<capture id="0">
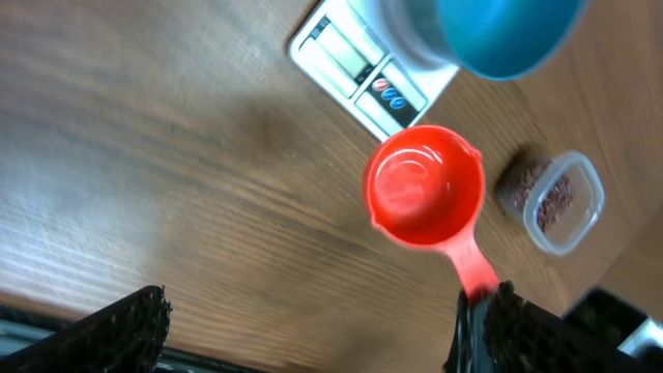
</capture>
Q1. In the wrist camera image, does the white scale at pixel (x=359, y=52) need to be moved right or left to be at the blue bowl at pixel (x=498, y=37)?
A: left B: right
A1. B

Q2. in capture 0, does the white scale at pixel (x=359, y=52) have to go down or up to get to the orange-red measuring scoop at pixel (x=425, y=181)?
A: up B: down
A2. B

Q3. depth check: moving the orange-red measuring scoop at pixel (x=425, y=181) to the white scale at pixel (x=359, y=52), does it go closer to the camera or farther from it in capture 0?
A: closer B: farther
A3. B

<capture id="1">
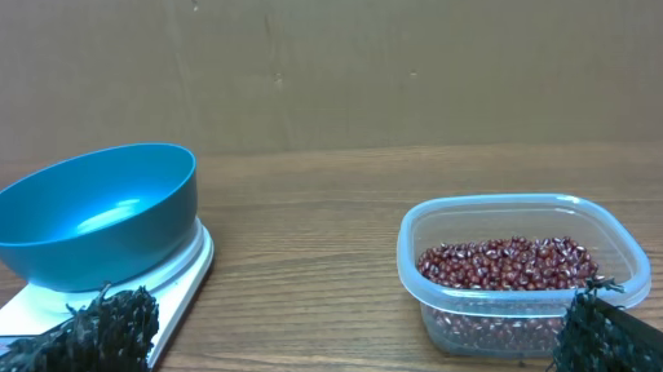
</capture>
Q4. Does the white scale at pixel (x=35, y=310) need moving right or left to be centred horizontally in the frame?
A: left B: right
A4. B

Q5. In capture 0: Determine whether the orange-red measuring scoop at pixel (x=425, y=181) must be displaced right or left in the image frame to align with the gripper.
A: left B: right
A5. A

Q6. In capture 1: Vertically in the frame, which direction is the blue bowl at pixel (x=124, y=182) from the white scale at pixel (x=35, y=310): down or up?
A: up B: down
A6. A

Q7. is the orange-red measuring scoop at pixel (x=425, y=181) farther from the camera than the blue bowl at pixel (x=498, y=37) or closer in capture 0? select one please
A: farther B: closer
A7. B

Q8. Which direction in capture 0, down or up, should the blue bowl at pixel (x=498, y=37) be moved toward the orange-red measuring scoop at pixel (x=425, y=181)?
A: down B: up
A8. A

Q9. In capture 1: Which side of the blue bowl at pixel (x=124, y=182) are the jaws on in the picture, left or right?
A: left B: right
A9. B

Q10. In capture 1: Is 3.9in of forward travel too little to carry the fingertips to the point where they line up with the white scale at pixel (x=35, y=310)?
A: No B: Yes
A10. B

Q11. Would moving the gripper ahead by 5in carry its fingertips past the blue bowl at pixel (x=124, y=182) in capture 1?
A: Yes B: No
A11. B

